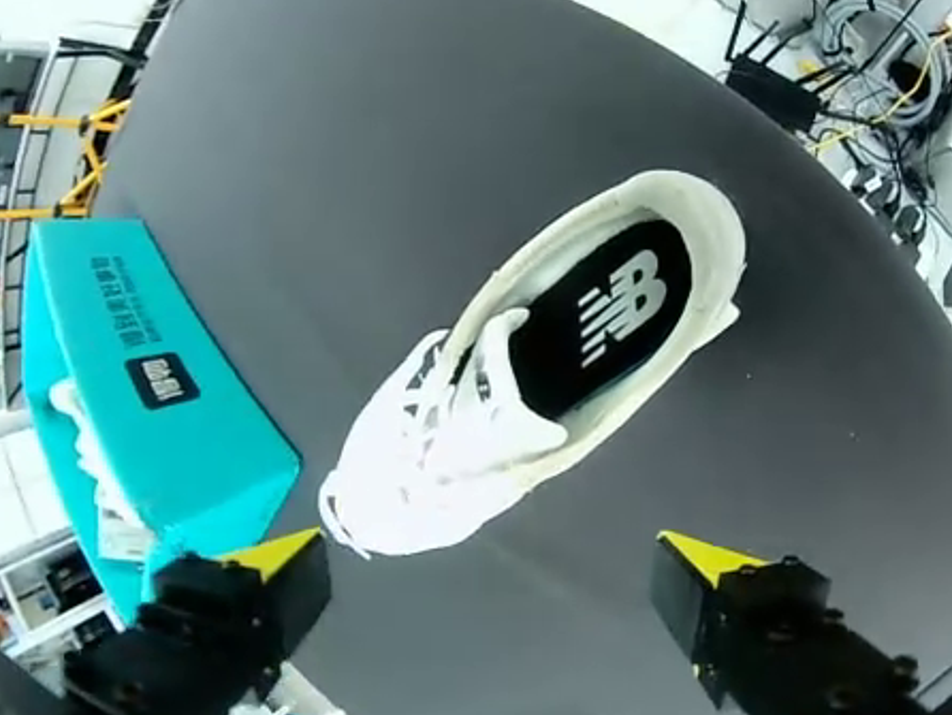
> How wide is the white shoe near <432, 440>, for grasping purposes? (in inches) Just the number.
3.0
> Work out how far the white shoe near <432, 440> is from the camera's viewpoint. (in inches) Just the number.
8.1
